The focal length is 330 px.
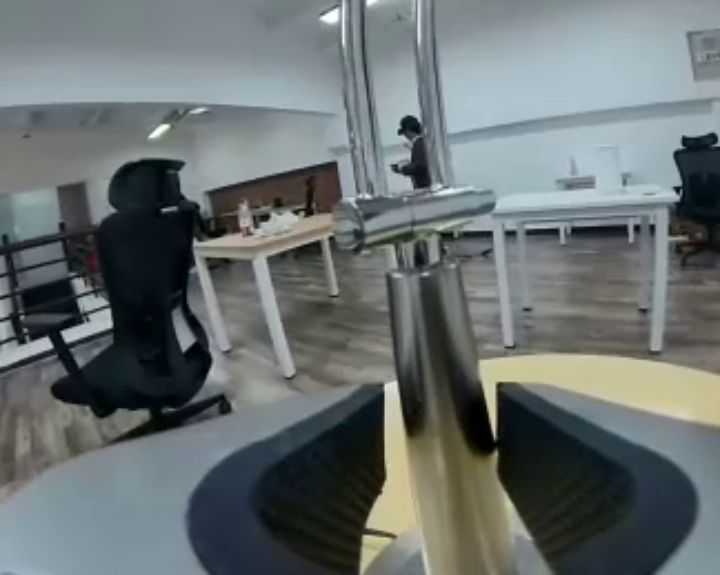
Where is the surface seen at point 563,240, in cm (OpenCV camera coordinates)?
(226.5, -46.4, 328.2)

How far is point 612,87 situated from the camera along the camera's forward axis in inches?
100.51

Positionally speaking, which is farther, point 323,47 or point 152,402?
point 323,47

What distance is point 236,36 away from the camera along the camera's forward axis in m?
3.533

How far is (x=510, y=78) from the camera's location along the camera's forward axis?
3256 mm

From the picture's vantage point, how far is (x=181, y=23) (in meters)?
3.028

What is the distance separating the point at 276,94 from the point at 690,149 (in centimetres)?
490.6

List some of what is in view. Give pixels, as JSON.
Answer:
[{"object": "post", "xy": [438, 447]}]

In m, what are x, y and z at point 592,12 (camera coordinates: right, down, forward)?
(2.465, -3.015, 2.305)

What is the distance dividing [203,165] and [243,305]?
427.4cm

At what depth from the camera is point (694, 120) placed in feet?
6.929

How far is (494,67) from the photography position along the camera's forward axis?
10.897ft

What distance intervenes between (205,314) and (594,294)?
344.9cm

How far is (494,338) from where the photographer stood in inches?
74.95

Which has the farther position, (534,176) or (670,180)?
(534,176)

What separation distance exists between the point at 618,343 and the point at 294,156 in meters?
5.940

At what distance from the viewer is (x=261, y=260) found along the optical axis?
1.775 m

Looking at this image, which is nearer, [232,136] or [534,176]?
[534,176]
